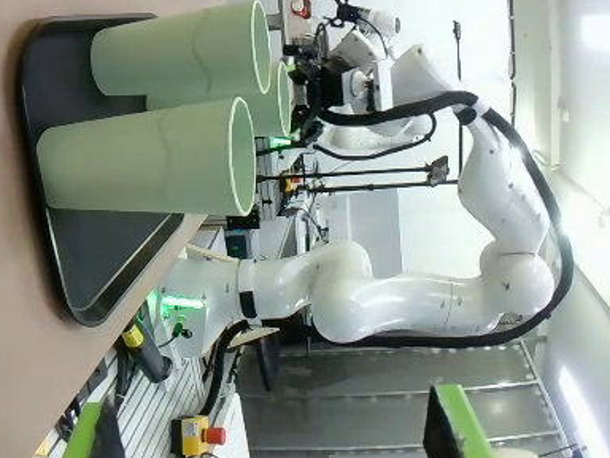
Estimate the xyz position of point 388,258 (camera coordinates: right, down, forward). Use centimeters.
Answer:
(39.8, 14.1, 272.3)

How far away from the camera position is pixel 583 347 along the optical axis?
3.613 meters

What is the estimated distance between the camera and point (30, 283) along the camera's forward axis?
0.396 m

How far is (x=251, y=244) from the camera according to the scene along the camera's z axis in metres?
2.928

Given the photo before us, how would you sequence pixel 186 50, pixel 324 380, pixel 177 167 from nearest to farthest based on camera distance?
pixel 177 167 → pixel 186 50 → pixel 324 380

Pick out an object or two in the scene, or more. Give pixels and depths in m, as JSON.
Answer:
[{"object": "cups", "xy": [150, 155], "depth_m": 0.378}]

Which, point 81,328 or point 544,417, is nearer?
point 81,328

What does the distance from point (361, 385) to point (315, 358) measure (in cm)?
56.5

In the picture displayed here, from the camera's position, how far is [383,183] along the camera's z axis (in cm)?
297.9

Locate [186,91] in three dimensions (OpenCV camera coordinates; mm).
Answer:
(-107, -124, 501)

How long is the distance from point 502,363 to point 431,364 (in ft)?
2.012

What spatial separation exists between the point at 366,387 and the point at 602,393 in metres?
1.935

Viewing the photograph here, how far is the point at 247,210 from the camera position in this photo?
0.426 meters

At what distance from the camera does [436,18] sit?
145.03 inches

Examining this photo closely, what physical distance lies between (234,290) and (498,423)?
3567 mm

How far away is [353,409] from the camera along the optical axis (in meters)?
4.327

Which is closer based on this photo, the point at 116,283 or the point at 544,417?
the point at 116,283

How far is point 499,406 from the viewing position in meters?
4.117
